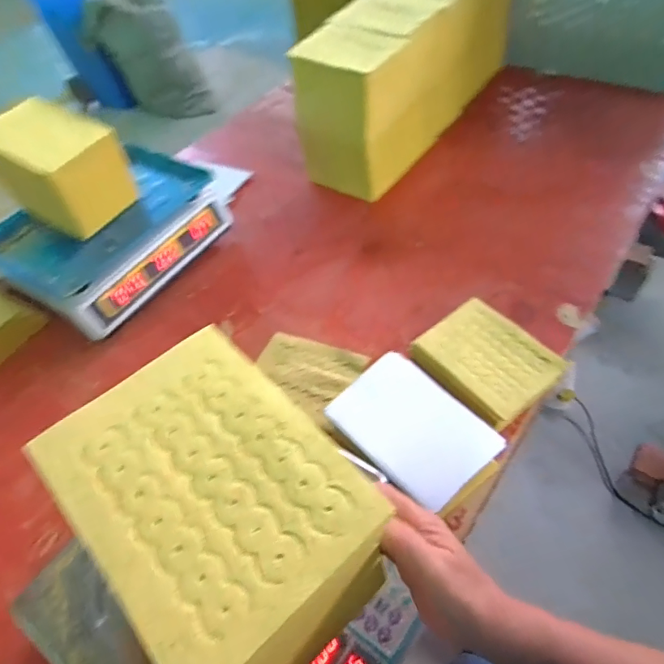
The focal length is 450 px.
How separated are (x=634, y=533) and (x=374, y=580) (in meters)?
1.254

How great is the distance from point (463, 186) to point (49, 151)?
632 millimetres

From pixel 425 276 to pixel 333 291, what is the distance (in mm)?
148

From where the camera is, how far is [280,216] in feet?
2.970

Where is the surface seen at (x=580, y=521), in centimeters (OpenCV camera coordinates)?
(73.3, 56.2, 124.5)

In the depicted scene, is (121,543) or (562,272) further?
(562,272)

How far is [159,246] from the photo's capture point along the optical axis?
0.755 meters

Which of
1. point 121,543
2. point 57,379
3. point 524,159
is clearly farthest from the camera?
point 524,159

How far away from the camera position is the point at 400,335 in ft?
2.141

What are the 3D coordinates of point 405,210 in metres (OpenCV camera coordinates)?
(0.133, -0.211, 0.826)

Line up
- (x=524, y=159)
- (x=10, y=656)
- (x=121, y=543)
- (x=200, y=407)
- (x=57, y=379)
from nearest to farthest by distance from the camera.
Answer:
(x=121, y=543), (x=200, y=407), (x=10, y=656), (x=57, y=379), (x=524, y=159)

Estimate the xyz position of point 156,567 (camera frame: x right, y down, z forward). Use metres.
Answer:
(-0.080, 0.109, 0.200)

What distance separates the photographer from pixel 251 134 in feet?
3.389

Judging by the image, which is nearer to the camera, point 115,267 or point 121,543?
point 121,543

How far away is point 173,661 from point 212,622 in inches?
0.77

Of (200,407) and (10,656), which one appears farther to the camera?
(10,656)

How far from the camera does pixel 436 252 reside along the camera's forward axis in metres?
0.752

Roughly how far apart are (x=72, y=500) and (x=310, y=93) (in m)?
0.724

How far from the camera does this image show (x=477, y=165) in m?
0.834

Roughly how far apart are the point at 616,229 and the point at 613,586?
3.353 feet

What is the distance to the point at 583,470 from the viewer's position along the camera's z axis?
1.317 meters

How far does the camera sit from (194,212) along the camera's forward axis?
79.1cm

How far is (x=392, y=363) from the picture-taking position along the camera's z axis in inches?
21.12
